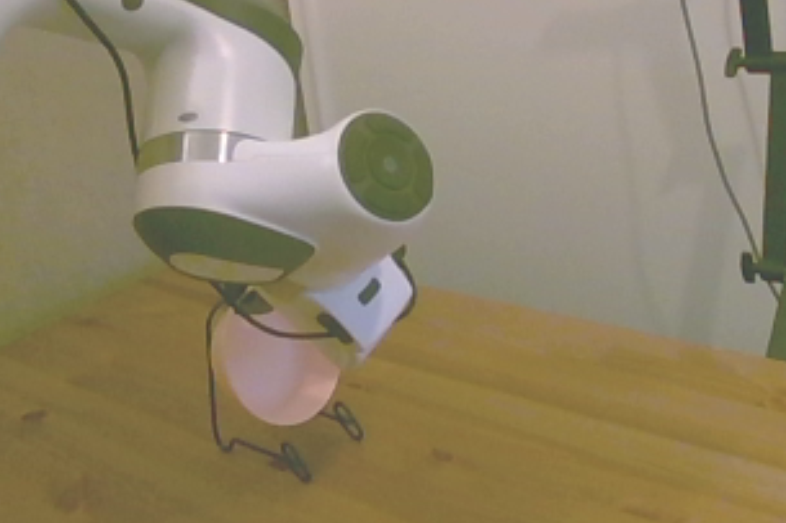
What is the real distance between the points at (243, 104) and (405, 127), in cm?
9.9
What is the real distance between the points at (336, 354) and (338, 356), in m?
0.003
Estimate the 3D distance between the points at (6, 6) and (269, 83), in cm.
16.9
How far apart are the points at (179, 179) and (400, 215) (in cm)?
13.0
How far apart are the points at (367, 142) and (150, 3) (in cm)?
15.1
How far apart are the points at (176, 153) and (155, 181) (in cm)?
2.0
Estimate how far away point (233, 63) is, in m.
0.616
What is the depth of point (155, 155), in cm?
59.9
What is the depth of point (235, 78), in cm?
61.3
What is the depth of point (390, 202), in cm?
58.5
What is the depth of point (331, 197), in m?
0.580
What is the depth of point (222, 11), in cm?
62.6
